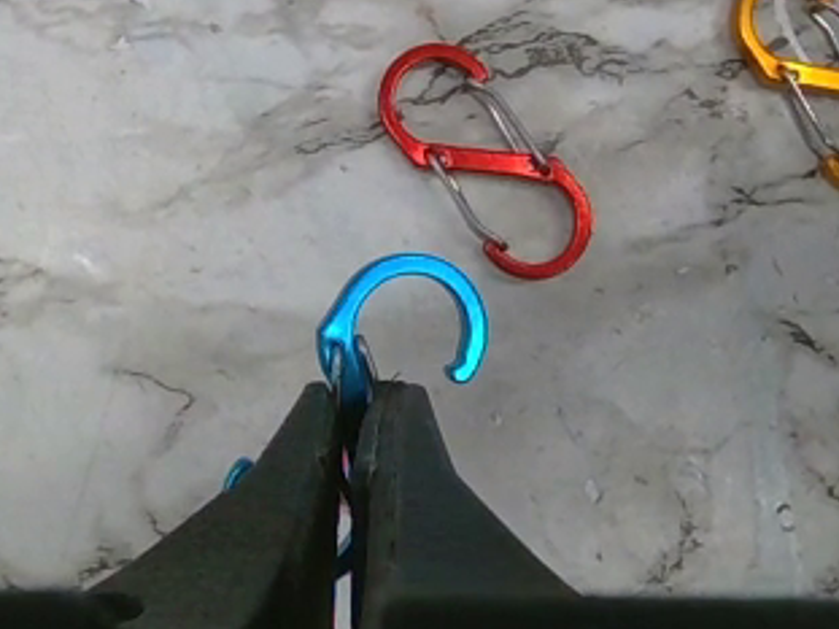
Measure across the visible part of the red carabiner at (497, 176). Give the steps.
Actual span ≈ 5.0 cm
Edges: (402, 57), (569, 266)
Apparent span = sqrt((569 - 402)^2 + (266 - 57)^2) = 268 px
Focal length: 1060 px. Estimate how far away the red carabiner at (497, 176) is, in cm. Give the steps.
Depth = focal length * actual span / apparent span = 1060 * 5.0 / 268 = 19.8 cm
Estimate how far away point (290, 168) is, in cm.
20.1
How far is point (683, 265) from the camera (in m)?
0.21
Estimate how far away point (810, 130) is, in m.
0.21
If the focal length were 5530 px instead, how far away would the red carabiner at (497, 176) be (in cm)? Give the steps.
Depth = focal length * actual span / apparent span = 5530 * 5.0 / 268 = 103.2 cm
